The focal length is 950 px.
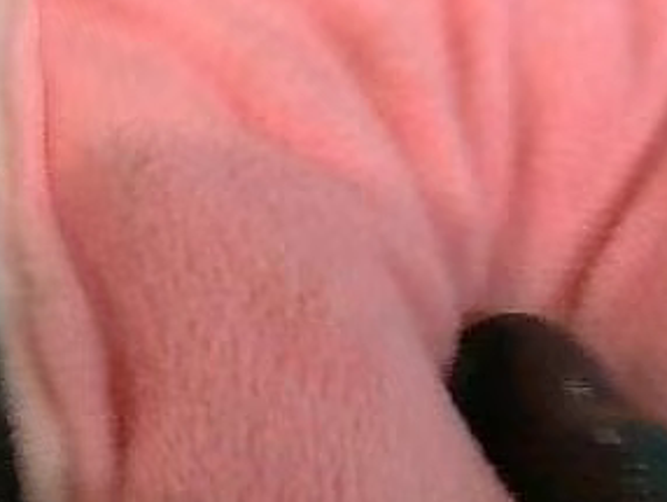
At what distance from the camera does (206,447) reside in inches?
2.36

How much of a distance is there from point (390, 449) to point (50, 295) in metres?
0.026

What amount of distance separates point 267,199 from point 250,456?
20mm

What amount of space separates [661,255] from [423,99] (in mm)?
30

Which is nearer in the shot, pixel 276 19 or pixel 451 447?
pixel 451 447

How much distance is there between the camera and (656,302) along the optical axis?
102 millimetres

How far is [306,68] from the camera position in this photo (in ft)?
0.294

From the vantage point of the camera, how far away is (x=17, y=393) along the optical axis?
63 millimetres

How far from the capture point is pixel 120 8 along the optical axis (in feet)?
0.283

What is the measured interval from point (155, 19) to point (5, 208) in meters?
0.025

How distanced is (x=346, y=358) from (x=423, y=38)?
50mm

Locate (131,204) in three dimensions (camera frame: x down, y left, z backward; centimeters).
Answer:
(-0.3, 1.5, -6.9)

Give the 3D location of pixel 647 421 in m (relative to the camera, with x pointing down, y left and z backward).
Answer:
(0.013, -0.023, -0.072)

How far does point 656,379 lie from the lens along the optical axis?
3.89 inches

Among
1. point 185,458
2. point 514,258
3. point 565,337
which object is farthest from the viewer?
point 514,258

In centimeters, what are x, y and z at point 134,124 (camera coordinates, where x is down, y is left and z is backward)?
(-1.0, 1.6, -7.5)

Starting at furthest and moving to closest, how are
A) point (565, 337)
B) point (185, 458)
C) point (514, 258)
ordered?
point (514, 258) → point (565, 337) → point (185, 458)

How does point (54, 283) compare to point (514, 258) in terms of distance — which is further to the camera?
point (514, 258)

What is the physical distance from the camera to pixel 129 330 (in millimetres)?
65

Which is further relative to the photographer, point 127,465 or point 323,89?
point 323,89

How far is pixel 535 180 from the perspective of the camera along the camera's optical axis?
4.18 inches

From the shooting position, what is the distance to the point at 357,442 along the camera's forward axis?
61 mm
